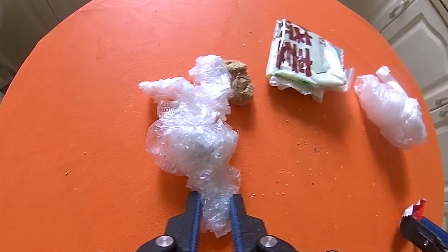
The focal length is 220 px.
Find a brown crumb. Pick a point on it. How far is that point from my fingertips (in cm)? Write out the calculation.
Where the fingertips would meet: pixel (213, 201), depth: about 13.1 cm
Brown crumb: pixel (241, 81), depth: about 13.5 cm
Forward = object depth - fingertip depth = 13.5 - 13.1 = 0.4 cm
Right of the fingertips: about 1.8 cm
Down from the fingertips: about -7.6 cm
Total distance = sqrt(forward^2 + right^2 + down^2) = sqrt(0.4^2 + 1.8^2 + (-7.6)^2) = 7.8 cm
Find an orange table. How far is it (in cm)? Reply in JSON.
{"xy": [74, 118], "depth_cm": 13.2}
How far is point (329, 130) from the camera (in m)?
0.158
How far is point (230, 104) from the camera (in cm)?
14.9
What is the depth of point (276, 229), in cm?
13.5
